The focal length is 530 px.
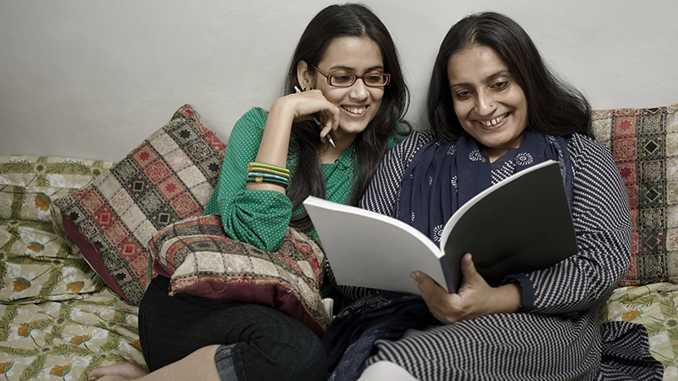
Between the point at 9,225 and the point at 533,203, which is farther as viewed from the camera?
the point at 9,225

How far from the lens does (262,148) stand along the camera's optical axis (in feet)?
5.05

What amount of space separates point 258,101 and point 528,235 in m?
1.26

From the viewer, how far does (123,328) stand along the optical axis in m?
1.75

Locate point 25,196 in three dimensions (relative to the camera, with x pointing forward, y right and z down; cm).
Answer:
(206, -122, 2)

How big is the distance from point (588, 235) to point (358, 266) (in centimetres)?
55

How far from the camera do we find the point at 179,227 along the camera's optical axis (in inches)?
56.2

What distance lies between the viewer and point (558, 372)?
1.16 metres

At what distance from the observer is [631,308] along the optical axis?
1.50m

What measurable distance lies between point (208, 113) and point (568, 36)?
134cm

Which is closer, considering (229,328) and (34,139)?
(229,328)

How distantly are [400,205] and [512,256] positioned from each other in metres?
0.42

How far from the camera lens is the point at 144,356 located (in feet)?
4.57

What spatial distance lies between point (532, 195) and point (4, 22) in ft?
7.09

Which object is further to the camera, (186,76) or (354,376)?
(186,76)

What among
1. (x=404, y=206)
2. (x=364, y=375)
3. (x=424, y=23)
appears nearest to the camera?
(x=364, y=375)

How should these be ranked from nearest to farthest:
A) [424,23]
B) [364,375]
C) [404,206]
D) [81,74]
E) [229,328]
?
[364,375], [229,328], [404,206], [424,23], [81,74]

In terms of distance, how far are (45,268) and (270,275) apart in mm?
1150

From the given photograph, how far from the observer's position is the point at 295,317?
1.38m

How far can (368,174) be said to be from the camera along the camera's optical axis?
1.66 m

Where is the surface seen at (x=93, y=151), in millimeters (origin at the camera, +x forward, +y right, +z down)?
(2238, -1040, -164)

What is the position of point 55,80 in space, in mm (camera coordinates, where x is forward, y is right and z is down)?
(2176, -1169, -456)

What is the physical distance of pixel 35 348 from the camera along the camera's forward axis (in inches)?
63.9
